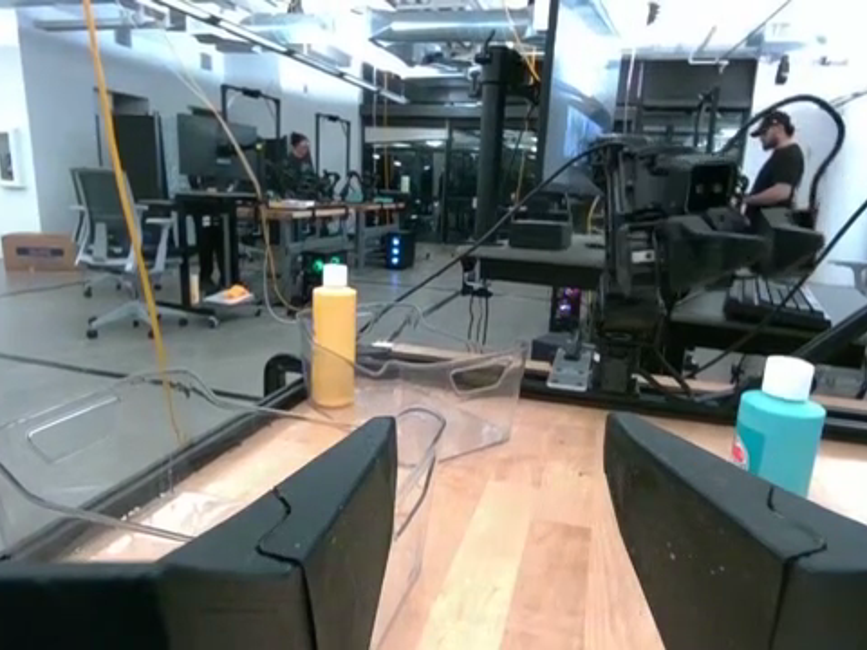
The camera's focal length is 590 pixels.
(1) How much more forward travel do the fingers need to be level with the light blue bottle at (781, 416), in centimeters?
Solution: 23.1
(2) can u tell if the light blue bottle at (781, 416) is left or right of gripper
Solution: right
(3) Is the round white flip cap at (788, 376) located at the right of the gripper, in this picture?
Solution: yes
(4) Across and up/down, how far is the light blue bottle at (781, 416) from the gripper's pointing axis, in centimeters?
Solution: 20.3 to the right and 12.0 down
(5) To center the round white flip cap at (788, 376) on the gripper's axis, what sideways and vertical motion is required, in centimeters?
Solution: 21.0 to the right and 9.9 down
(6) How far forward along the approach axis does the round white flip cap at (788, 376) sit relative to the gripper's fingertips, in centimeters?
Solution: 24.4
